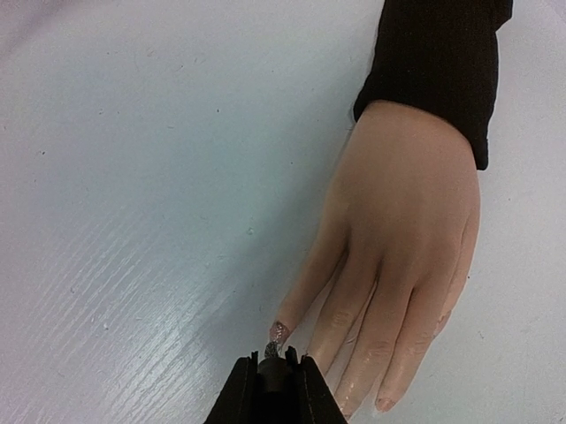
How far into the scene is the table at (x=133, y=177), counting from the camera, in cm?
14.4

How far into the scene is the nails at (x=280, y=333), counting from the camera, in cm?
12.6

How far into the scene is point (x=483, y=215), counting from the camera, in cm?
15.8

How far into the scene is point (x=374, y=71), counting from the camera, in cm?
13.9

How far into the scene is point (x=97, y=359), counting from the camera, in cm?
12.9

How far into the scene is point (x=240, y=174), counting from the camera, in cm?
14.9

